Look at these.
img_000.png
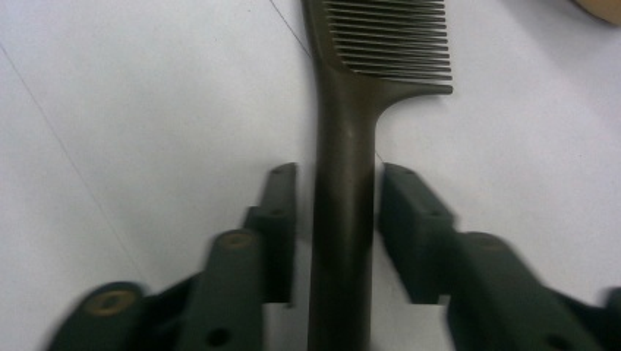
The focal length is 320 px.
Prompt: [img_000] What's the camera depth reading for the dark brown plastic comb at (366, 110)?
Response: Roughly 89 mm from the viewpoint.

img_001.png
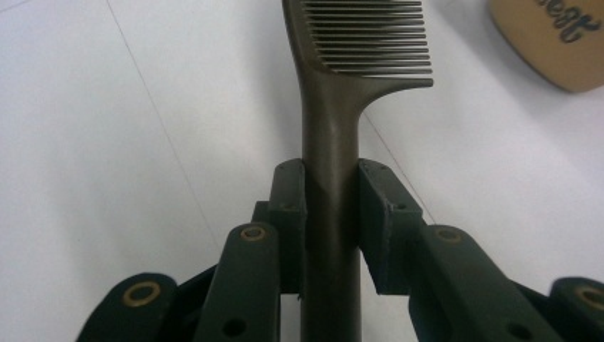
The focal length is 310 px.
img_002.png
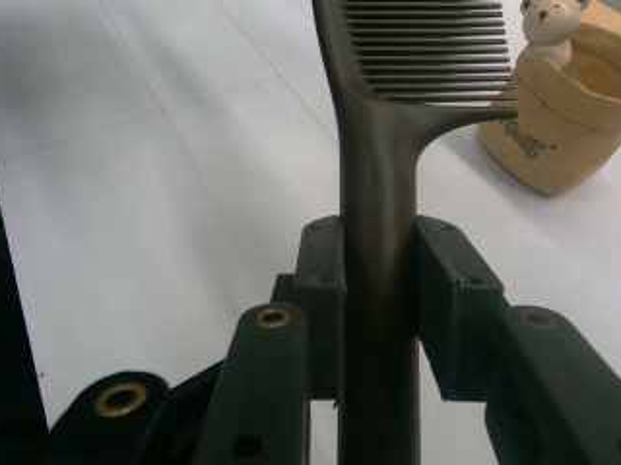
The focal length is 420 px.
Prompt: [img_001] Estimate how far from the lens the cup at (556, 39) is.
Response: 135 mm or so.

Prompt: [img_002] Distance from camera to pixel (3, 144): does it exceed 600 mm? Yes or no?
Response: No.

